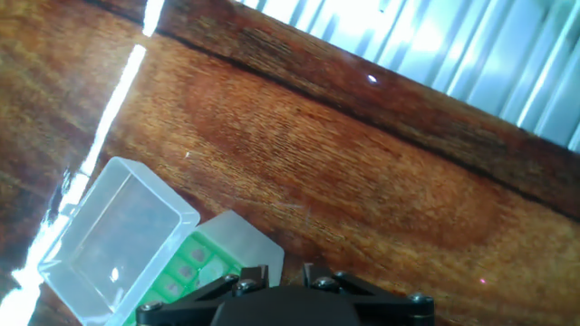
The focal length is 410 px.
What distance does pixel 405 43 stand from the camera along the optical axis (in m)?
0.44

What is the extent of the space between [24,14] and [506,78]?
1.743 feet

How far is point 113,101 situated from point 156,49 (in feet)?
0.25

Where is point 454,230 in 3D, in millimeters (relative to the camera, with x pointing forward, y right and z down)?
(440, 173, 76)

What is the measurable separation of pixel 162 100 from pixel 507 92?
0.37 m

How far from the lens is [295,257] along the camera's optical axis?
45.2cm

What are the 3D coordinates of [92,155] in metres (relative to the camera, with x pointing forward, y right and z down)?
(0.462, -0.224, -0.005)

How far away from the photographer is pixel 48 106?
462 millimetres

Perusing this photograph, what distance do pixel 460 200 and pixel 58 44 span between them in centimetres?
47.3

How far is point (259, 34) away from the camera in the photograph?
44.5cm

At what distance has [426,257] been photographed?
0.44 m

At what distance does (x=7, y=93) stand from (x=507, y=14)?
21.78 inches

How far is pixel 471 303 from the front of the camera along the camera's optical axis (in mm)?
442

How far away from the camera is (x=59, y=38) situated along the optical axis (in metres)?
0.46

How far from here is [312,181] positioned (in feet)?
1.47

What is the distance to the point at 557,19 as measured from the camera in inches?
16.82

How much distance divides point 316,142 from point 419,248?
159 millimetres

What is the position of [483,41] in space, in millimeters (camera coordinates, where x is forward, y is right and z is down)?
(433, 200, -124)
